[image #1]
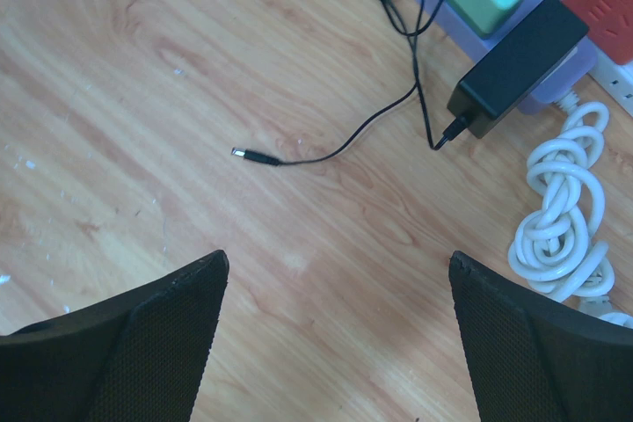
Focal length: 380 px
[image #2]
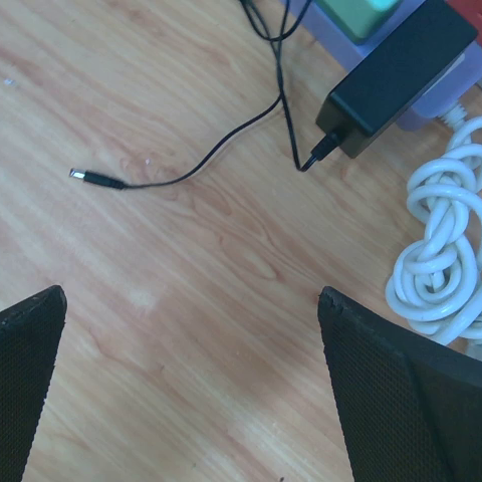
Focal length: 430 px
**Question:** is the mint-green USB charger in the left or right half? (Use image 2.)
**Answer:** right

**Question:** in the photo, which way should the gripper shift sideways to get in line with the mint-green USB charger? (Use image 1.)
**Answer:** right

